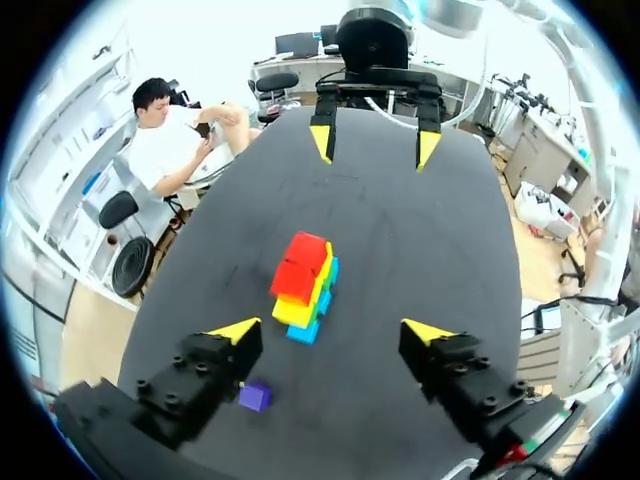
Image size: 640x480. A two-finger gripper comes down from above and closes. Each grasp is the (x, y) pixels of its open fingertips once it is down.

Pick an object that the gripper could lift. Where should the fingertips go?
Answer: [[270, 265], [340, 295]]

